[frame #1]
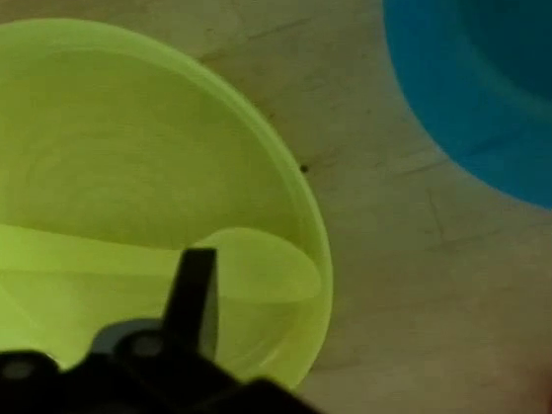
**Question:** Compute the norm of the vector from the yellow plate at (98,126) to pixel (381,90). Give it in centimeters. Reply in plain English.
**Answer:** In the real scene, the yellow plate at (98,126) and pixel (381,90) are separated by 10.9 centimetres, point to point.

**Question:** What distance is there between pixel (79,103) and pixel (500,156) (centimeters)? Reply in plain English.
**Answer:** The direct distance between pixel (79,103) and pixel (500,156) works out to 15.5 centimetres.

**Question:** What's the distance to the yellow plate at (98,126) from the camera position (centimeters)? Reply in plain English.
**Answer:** The range from the camera to the yellow plate at (98,126) is 27.7 centimetres.

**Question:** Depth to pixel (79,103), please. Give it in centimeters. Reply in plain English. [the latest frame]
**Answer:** From where the picture was taken, pixel (79,103) is about 27.5 centimetres away.

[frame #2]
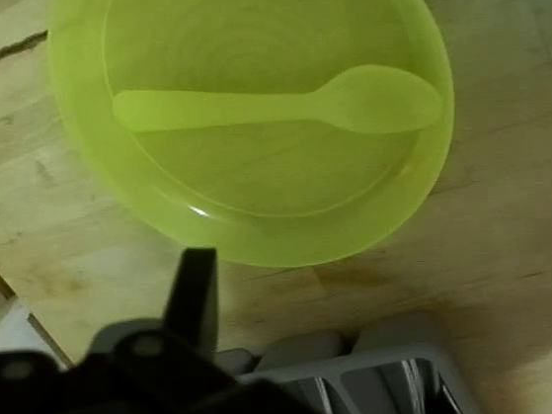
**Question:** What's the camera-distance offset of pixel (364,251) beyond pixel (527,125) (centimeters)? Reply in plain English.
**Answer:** Pixel (364,251) is more remote from the camera than pixel (527,125) by 6.3 centimetres.

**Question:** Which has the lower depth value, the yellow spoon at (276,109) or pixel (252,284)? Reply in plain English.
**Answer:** From the camera's viewpoint, the closer of the yellow spoon at (276,109) and pixel (252,284) is the yellow spoon at (276,109).

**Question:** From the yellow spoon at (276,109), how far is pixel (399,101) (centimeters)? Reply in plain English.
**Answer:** Straight-line distance, the yellow spoon at (276,109) to pixel (399,101): 5.6 centimetres.

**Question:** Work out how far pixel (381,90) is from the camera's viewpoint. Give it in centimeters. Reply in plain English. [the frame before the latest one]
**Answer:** Pixel (381,90) has a depth from the camera of 24.4 centimetres.

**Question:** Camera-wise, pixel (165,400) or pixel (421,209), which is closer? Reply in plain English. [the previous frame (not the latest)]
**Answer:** Of pixel (165,400) and pixel (421,209), nearest the camera position is pixel (165,400).

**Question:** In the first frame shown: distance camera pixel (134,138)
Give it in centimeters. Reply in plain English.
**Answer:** The distance from the camera to pixel (134,138) is 27.6 centimetres.

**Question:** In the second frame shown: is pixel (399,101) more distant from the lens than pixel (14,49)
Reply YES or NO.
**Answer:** NO

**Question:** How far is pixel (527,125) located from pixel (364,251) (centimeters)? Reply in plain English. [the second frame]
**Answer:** The real-world distance between pixel (527,125) and pixel (364,251) is approximately 10.6 centimetres.

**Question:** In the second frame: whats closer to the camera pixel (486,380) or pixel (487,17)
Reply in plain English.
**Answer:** Between pixel (486,380) and pixel (487,17), the lens is nearest to pixel (487,17).

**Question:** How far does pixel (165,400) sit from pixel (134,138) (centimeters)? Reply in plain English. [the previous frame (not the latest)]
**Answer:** The distance separating pixel (134,138) and pixel (165,400) is roughly 18.7 centimetres.

